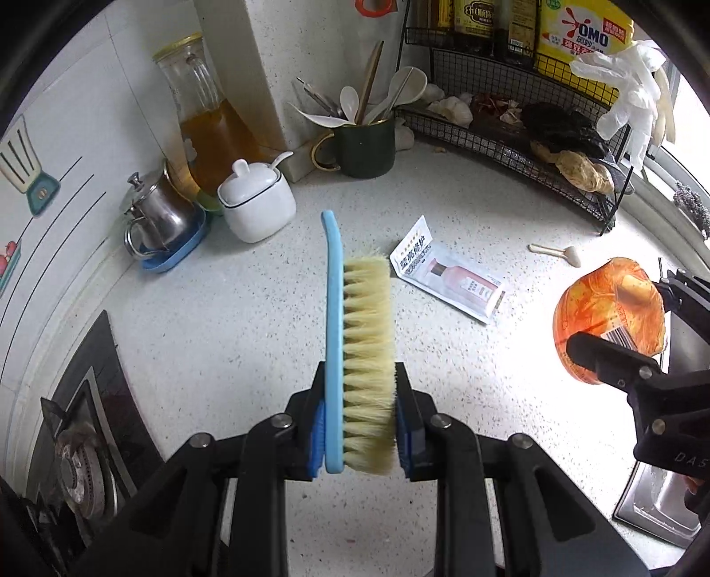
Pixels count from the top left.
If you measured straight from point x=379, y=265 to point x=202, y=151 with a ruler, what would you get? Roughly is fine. Just about 33 cm.
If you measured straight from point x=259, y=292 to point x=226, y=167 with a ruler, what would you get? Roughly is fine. Just about 20 cm.
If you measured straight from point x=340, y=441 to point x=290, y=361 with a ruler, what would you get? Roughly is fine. Just about 16 cm.
